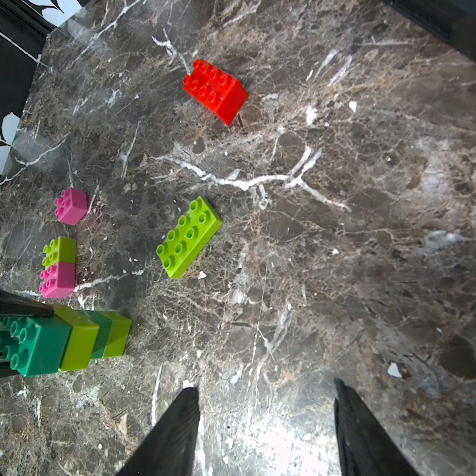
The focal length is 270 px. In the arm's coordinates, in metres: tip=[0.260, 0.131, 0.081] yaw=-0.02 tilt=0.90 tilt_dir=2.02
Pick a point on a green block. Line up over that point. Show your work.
Green block: pixel (63, 342)
Going straight down, the gripper lands at: (328, 374)
Offset right in the picture ≈ -0.174 m
Offset up in the picture ≈ 0.015 m
Picture right, in the arm's axes = (cos(yaw), sin(yaw)) = (cos(-0.02), sin(-0.02)) = (1.000, -0.020)
Picture up, in the arm's axes = (-sin(yaw), cos(yaw)) = (0.020, 1.000)
Move = offset right * picture right + offset up * picture up = -0.174 * (1.000, -0.020) + 0.015 * (0.020, 1.000) = (-0.174, 0.018) m
New position = tip + move = (0.260, 0.131) + (-0.174, 0.018) = (0.086, 0.149) m
Distance to move = sqrt((-0.174)^2 + 0.018^2) = 0.175 m
Lined up before the move (within 0.02 m)? 0.175 >= 0.02, so no
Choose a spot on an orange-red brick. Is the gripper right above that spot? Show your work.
Orange-red brick: pixel (215, 91)
Going straight down, the gripper lands at: (328, 374)
Offset right in the picture ≈ -0.078 m
Offset up in the picture ≈ 0.210 m
Picture right, in the arm's axes = (cos(yaw), sin(yaw)) = (cos(-0.02), sin(-0.02)) = (1.000, -0.020)
Picture up, in the arm's axes = (-sin(yaw), cos(yaw)) = (0.020, 1.000)
Move = offset right * picture right + offset up * picture up = -0.078 * (1.000, -0.020) + 0.210 * (0.020, 1.000) = (-0.074, 0.212) m
New position = tip + move = (0.260, 0.131) + (-0.074, 0.212) = (0.186, 0.343) m
Distance to move = sqrt((-0.074)^2 + 0.212^2) = 0.225 m
Lined up (within 0.02 m)? 0.225 >= 0.02, so no
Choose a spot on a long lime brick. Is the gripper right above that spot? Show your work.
Long lime brick: pixel (189, 237)
Going straight down, the gripper lands at: (328, 374)
Offset right in the picture ≈ -0.107 m
Offset up in the picture ≈ 0.092 m
Picture right, in the arm's axes = (cos(yaw), sin(yaw)) = (cos(-0.02), sin(-0.02)) = (1.000, -0.020)
Picture up, in the arm's axes = (-sin(yaw), cos(yaw)) = (0.020, 1.000)
Move = offset right * picture right + offset up * picture up = -0.107 * (1.000, -0.020) + 0.092 * (0.020, 1.000) = (-0.105, 0.094) m
New position = tip + move = (0.260, 0.131) + (-0.105, 0.094) = (0.155, 0.225) m
Distance to move = sqrt((-0.105)^2 + 0.094^2) = 0.141 m
Lined up (within 0.02 m)? 0.141 >= 0.02, so no
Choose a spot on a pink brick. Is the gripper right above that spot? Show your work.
Pink brick: pixel (71, 206)
Going straight down, the gripper lands at: (328, 374)
Offset right in the picture ≈ -0.305 m
Offset up in the picture ≈ 0.161 m
Picture right, in the arm's axes = (cos(yaw), sin(yaw)) = (cos(-0.02), sin(-0.02)) = (1.000, -0.020)
Picture up, in the arm's axes = (-sin(yaw), cos(yaw)) = (0.020, 1.000)
Move = offset right * picture right + offset up * picture up = -0.305 * (1.000, -0.020) + 0.161 * (0.020, 1.000) = (-0.302, 0.167) m
New position = tip + move = (0.260, 0.131) + (-0.302, 0.167) = (-0.042, 0.298) m
Distance to move = sqrt((-0.302)^2 + 0.167^2) = 0.345 m
Lined up (within 0.02 m)? 0.345 >= 0.02, so no
